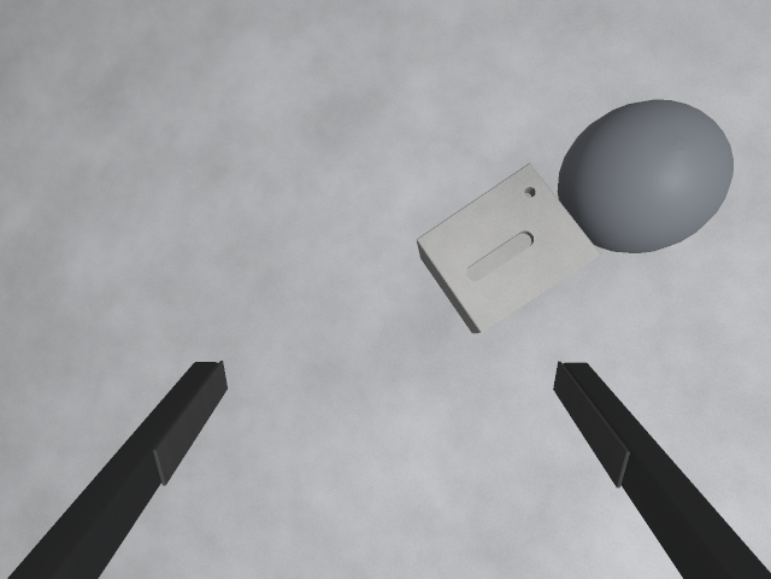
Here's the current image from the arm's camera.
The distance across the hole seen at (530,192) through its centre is 5 mm.
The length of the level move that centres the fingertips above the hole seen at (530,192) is 95 mm.
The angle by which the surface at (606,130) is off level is 50°.
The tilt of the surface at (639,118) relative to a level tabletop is 35°.
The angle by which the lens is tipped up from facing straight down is 10°.
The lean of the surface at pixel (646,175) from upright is 66°.
